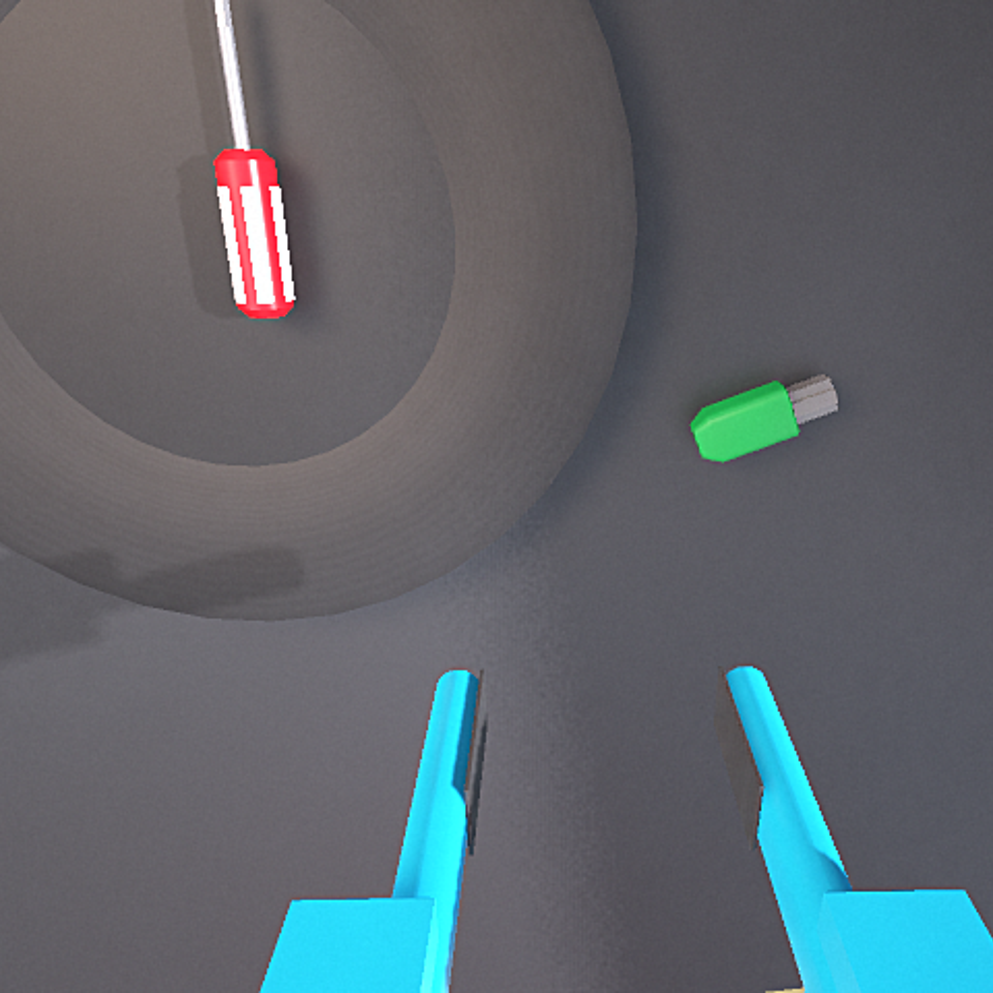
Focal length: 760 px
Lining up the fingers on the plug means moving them six centimetres to the right and three centimetres up.
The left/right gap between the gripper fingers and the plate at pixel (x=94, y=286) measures sixteen centimetres to the left.
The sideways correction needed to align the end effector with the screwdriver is ten centimetres to the left.
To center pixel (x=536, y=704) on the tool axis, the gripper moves two centimetres to the left and ten centimetres down.
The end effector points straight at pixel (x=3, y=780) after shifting twenty-five centimetres to the left and fourteen centimetres down.
